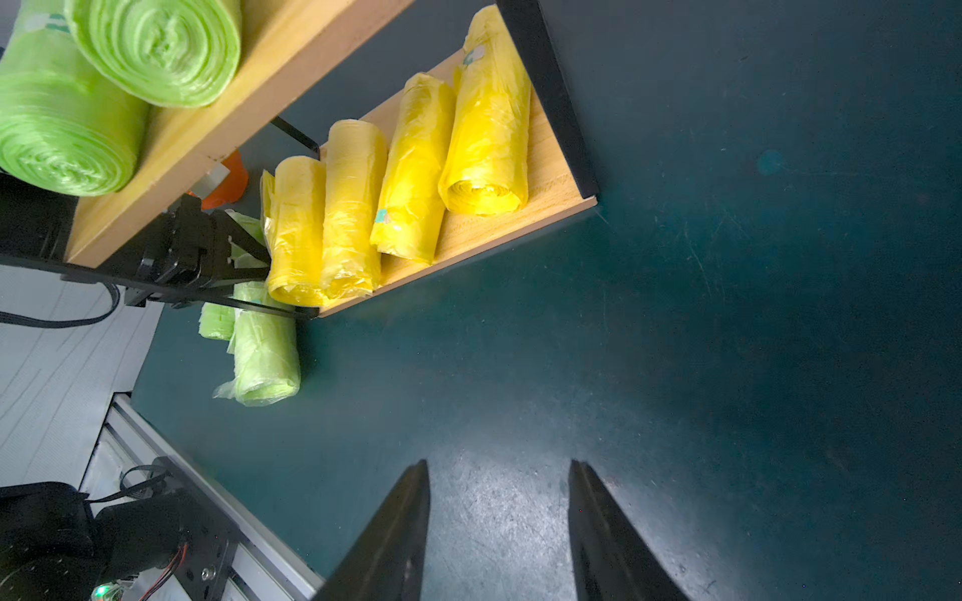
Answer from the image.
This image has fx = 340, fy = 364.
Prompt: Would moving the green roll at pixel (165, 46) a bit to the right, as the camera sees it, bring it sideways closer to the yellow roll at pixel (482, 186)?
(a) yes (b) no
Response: a

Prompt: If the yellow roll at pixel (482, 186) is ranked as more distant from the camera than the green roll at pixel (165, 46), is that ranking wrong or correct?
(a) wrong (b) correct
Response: b

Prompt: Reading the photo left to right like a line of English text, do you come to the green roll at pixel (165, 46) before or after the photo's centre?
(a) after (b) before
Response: b

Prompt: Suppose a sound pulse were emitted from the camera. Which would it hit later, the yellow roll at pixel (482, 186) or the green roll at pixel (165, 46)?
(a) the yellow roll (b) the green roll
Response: a

